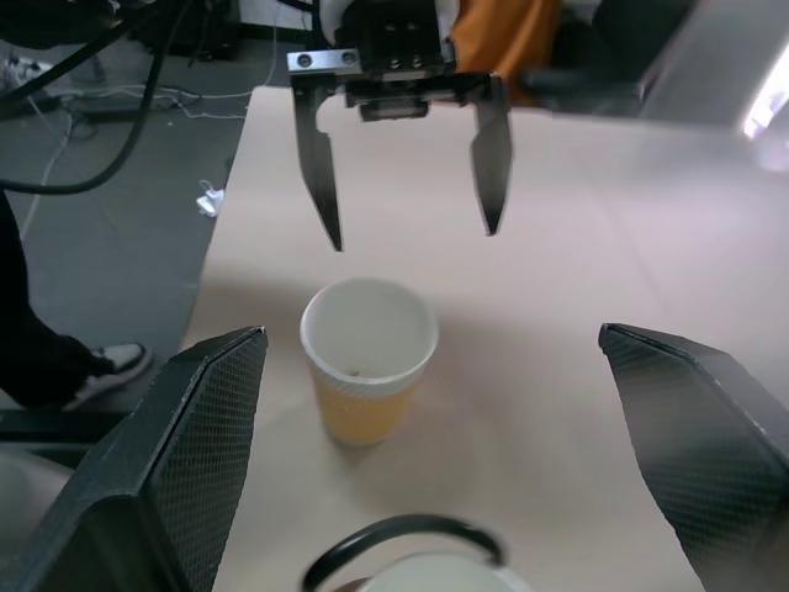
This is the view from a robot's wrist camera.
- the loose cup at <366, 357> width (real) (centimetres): 6.6
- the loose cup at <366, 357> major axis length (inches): 3.7
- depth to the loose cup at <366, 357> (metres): 0.313
